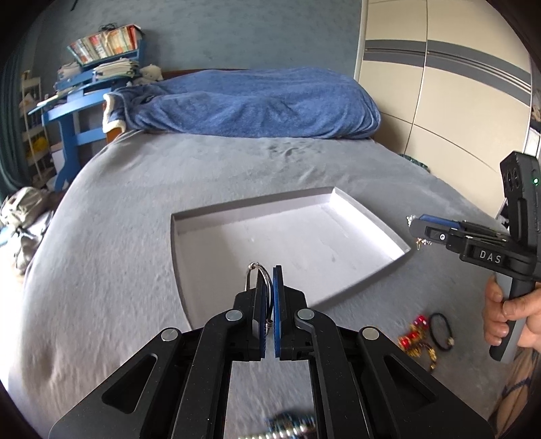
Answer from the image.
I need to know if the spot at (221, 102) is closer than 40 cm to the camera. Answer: nope
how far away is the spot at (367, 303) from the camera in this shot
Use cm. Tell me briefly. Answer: It's about 22.0 cm away.
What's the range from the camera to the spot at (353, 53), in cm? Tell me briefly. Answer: It's about 143.7 cm away.
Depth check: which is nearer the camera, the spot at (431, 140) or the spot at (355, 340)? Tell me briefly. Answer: The spot at (355, 340), it seems.
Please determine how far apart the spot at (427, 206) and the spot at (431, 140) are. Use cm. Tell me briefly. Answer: The distance is about 108.6 cm.
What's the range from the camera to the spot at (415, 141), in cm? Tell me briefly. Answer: The spot at (415, 141) sits about 121.3 cm away.
